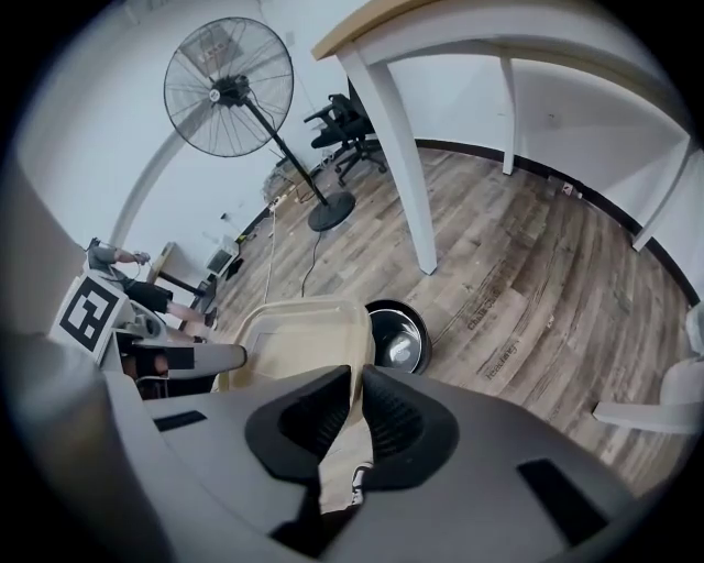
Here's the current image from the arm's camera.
### I want to know how far the spot at 435,180 is from the bin at 399,337. Answer in m.
1.08 meters.

### Any idea how far the spot at 220,267 is from the spot at 337,272? Answer in m.
1.92 meters.

### Estimate how far from the lens the spot at 238,266 is. Answer in m.
1.78 meters.

### Camera-to-bin at 399,337 range? Answer in m.
0.64 meters.

### I'm wondering how far the spot at 391,265 is from the spot at 238,266. Answer in m.
1.83 meters.

### Can you tell me whether the spot at 337,272 or the spot at 249,177 is closer to the camera?
The spot at 337,272.

### What is the Euclidean distance between the spot at 249,177 and the spot at 243,264? Answer in m.
1.13 meters.

